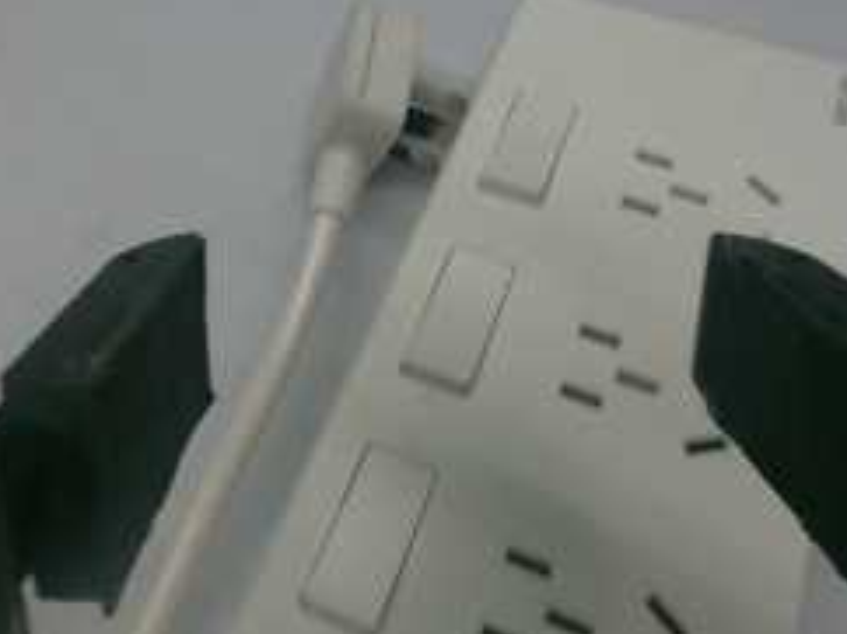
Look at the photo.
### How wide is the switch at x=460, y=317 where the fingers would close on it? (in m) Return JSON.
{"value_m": 0.013}

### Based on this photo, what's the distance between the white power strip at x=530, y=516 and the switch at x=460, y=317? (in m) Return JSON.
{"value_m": 0.038}

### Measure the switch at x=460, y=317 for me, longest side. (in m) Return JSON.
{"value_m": 0.026}

